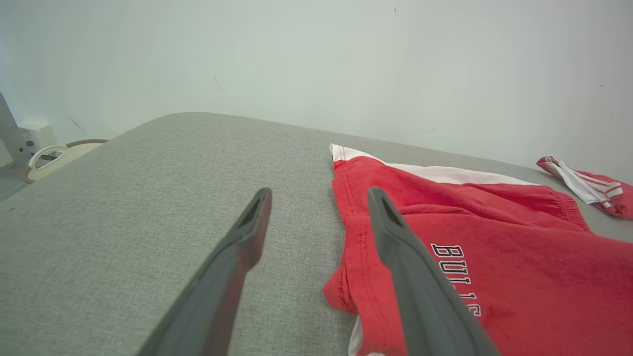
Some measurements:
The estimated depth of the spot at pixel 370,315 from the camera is 0.14 m.
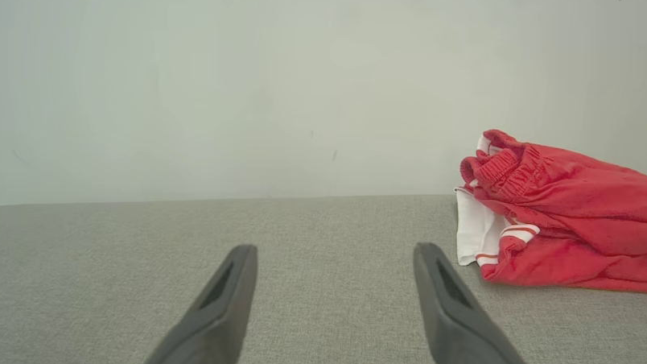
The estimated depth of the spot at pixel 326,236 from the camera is 0.37 m.
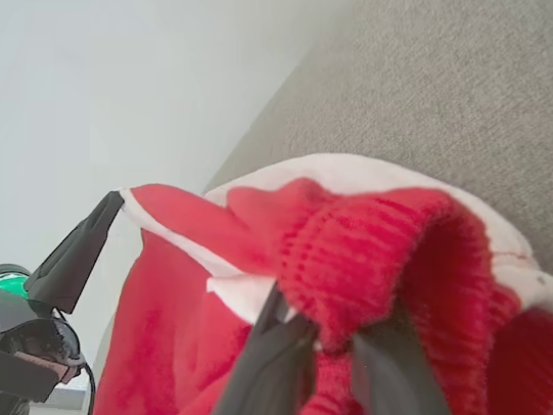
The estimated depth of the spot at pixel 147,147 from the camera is 0.61 m.
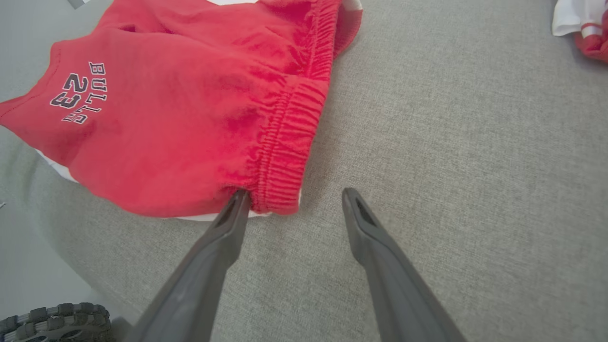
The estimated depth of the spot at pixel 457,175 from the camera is 0.12 m.
